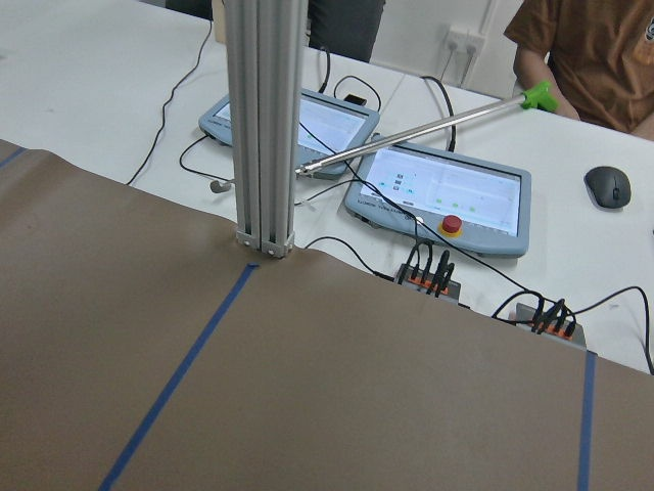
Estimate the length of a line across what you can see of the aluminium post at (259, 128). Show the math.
True size ~ 6.6 cm
Opposite edges: (231, 128), (297, 128)
Size in pixels = 297 - 231 = 66 px
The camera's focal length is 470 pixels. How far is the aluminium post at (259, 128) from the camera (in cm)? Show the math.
Distance from the camera = focal length * true size / size in pixels = 470 * 6.6 / 66 = 47.0 cm
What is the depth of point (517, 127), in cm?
101.2
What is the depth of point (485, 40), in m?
2.152
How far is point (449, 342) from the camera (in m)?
0.530
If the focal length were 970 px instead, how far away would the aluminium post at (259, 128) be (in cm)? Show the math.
Distance from the camera = focal length * true size / size in pixels = 970 * 6.6 / 66 = 97.0 cm
